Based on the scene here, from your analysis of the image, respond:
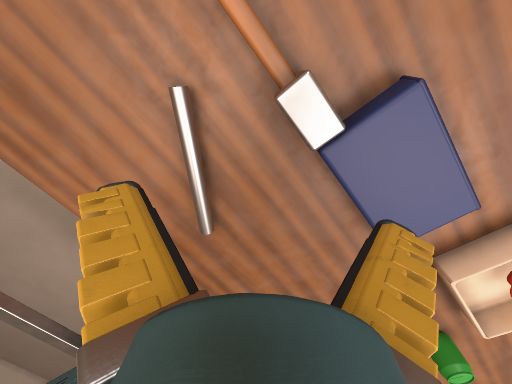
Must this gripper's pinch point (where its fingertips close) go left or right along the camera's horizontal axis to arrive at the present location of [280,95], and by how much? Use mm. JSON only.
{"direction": "right", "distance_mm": 27}

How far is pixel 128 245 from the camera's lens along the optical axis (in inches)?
2.74

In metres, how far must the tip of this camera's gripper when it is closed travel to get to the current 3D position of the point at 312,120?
0.204

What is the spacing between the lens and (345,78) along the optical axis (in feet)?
0.986

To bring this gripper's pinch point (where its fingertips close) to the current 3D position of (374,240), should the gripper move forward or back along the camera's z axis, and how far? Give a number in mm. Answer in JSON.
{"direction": "back", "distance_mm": 20}

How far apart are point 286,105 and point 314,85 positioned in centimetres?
3.8

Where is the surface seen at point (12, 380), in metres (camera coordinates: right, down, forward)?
(-2.395, 1.854, 2.217)

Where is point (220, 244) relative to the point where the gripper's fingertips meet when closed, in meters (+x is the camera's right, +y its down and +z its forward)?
(-0.072, 0.086, 0.328)

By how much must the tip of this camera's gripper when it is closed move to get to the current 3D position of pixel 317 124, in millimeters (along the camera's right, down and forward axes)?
(75, -101, 163)

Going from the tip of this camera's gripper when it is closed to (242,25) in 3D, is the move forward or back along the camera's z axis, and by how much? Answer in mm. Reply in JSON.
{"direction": "forward", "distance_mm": 141}

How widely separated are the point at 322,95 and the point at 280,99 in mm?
49

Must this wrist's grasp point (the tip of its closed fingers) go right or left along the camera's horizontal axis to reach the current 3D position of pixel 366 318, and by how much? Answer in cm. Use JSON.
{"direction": "right", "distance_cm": 2.9}

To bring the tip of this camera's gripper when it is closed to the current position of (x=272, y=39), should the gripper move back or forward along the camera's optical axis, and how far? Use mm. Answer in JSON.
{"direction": "forward", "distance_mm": 150}

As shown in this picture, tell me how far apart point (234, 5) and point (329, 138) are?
186 millimetres

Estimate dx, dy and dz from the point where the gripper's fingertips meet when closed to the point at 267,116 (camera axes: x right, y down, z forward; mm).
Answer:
(15, -127, 211)

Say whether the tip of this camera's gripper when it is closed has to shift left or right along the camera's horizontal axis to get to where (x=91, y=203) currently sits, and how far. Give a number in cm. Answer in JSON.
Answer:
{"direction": "left", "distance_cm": 6.5}

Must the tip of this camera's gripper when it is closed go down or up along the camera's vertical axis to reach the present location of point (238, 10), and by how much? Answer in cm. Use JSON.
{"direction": "up", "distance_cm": 22.0}

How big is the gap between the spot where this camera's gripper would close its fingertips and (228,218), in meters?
0.304

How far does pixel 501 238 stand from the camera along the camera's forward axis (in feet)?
1.247

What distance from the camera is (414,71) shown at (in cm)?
29.3
